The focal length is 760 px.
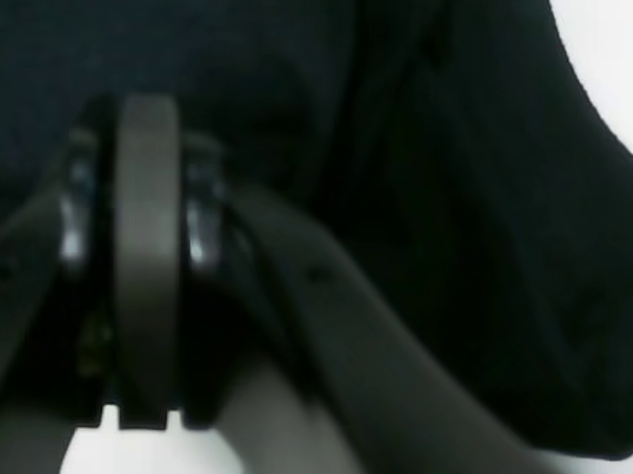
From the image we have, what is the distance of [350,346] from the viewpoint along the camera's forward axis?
76 millimetres

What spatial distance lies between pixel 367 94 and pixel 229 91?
0.032 meters

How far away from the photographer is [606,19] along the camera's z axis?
0.183 metres

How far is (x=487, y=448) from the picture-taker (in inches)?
2.62

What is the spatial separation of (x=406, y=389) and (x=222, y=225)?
0.111 feet

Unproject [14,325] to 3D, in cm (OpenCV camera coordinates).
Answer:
(-3.1, 0.9, 7.3)

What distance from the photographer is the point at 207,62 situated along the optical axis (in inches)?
7.03

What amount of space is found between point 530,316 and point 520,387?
16 mm

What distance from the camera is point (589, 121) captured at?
183 millimetres

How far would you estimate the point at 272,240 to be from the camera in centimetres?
9.0

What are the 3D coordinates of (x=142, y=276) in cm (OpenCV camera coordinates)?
(-2.1, 0.5, 9.1)

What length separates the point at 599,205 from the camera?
182mm

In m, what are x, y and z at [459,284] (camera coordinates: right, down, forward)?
(0.030, 0.010, 0.175)

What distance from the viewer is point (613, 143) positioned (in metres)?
0.182

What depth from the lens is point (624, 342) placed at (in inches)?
7.07
